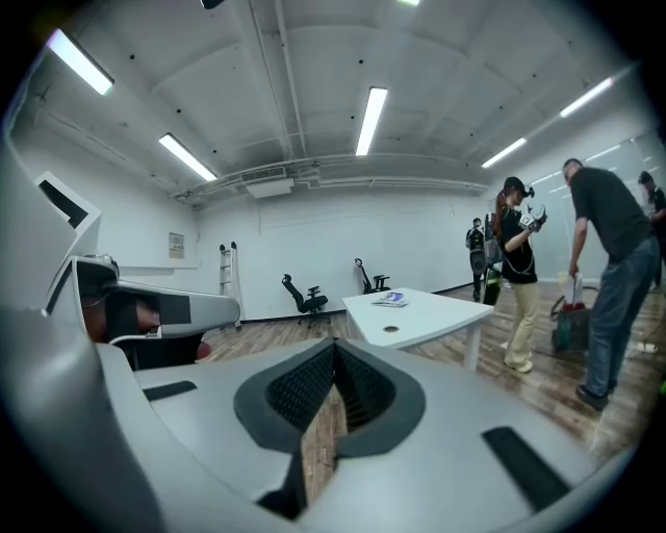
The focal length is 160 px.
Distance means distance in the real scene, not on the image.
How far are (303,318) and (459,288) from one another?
12.926 feet

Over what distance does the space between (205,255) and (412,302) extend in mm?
4352

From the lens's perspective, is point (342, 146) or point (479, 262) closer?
point (479, 262)

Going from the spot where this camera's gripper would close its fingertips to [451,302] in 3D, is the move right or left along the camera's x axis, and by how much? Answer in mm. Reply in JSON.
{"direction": "right", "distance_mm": 644}

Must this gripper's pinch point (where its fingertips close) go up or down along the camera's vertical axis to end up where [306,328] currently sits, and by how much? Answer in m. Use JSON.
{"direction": "down", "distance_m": 1.131}

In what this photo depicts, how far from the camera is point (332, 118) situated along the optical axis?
87.42 inches

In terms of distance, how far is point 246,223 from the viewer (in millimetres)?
3337

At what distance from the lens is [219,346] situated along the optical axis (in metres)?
2.033

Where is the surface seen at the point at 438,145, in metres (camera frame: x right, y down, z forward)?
(2.629, -2.965, 2.984)

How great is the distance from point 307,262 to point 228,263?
6.131 feet

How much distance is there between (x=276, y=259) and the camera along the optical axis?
333.0 centimetres

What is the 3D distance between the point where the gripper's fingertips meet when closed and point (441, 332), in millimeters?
580

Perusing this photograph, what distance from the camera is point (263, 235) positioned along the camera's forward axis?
334.6cm

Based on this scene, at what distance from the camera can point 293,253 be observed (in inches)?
131.98

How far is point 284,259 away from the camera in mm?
3337

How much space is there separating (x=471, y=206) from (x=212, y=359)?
6.716 metres

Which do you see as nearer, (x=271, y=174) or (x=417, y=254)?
(x=271, y=174)

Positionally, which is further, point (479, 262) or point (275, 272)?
point (275, 272)

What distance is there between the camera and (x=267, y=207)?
3385mm

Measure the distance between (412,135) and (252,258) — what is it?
181.11 inches

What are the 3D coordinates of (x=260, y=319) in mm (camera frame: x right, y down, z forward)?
(-1655, 1269, 3232)

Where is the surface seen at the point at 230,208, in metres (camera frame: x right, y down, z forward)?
(-2.536, -1.317, 3.326)

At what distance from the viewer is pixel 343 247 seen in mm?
3396

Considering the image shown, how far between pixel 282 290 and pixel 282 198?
83.47 inches

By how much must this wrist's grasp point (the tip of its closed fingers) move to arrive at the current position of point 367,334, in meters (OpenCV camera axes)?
(0.134, 0.221, 0.453)
